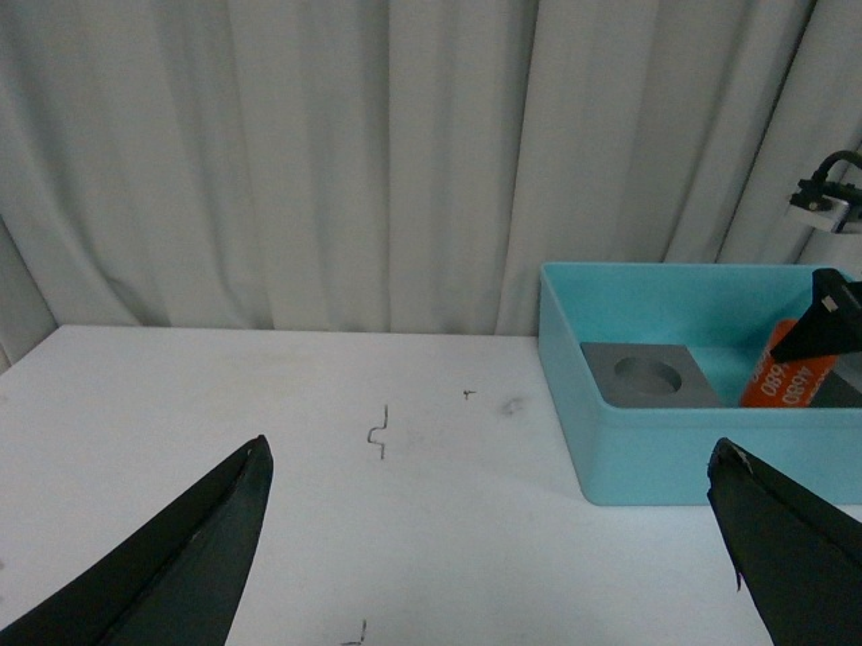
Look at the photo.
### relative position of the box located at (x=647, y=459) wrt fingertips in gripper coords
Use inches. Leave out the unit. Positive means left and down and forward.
(-5.7, 7.9, 8.1)

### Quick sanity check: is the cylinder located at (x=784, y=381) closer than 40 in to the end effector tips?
yes

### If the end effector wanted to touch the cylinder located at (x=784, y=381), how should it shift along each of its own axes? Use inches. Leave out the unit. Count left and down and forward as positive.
(-10.9, 7.1, 10.7)

